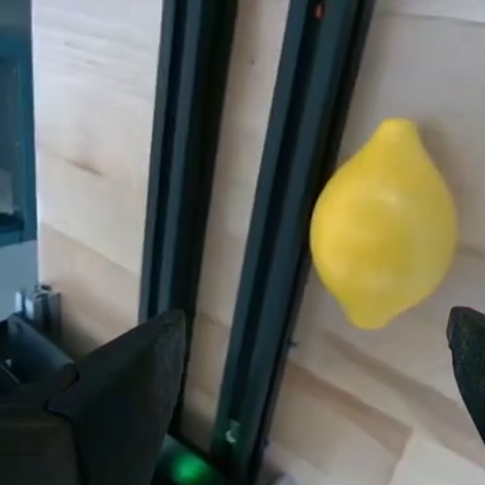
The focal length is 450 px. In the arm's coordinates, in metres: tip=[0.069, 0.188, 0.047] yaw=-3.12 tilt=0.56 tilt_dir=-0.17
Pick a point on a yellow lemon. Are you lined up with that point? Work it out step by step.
Yellow lemon: pixel (384, 224)
Going straight down, the gripper lands at: (355, 289)
Error right in the image ≈ 0.007 m
Error up in the image ≈ 0.021 m
Image right, in the arm's axes = (cos(yaw), sin(yaw)) = (cos(-3.12), sin(-3.12)) = (-1.000, -0.022)
Image up, in the arm's axes = (-sin(yaw), cos(yaw)) = (0.022, -1.000)
Move = error right × image right + error up × image up = 0.007 × (-1.000, -0.022) + 0.021 × (0.022, -1.000) = (-0.007, -0.021) m
Goal = tip + move = (0.069, 0.188) + (-0.007, -0.021) = (0.062, 0.167) m
Distance to move = √((-0.007)² + (-0.021)²) = 0.022 m
Lined up (within 0.02 m)? 0.022 ≥ 0.02, so no
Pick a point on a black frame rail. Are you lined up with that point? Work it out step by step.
Black frame rail: pixel (288, 206)
Going straight down, the gripper lands at: (355, 289)
Error right in the image ≈ -0.034 m
Error up in the image ≈ 0.021 m
Image right, in the arm's axes = (cos(yaw), sin(yaw)) = (cos(-3.12), sin(-3.12)) = (-1.000, -0.022)
Image up, in the arm's axes = (-sin(yaw), cos(yaw)) = (0.022, -1.000)
Move = error right × image right + error up × image up = -0.034 × (-1.000, -0.022) + 0.021 × (0.022, -1.000) = (0.034, -0.020) m
Goal = tip + move = (0.069, 0.188) + (0.034, -0.020) = (0.103, 0.168) m
Distance to move = √(0.034² + (-0.020)²) = 0.039 m
Lined up (within 0.02 m)? 0.039 ≥ 0.02, so no
